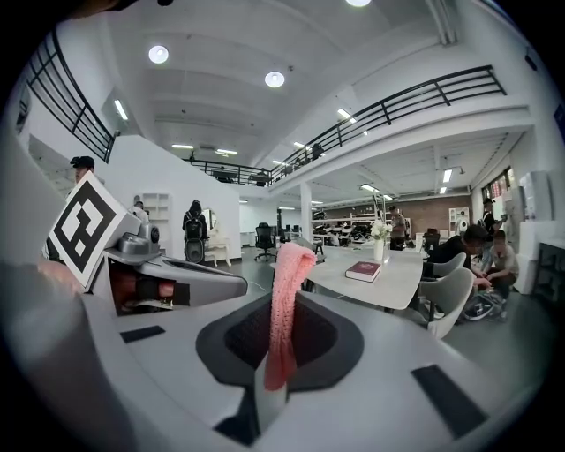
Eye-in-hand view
<question>What's the depth to the cloth at pixel (284, 309)?</question>
<answer>8 centimeters</answer>
<question>Depth reading at the surface at (272, 238)?</question>
<answer>441 centimeters</answer>
<question>Which is farther from the spot the photo was taken from, the book at pixel (364, 270) or the surface at (163, 237)?</question>
<answer>the surface at (163, 237)</answer>
<question>Please tell me the depth of the surface at (337, 291) as seen from the camera.</question>
<answer>56 centimeters</answer>
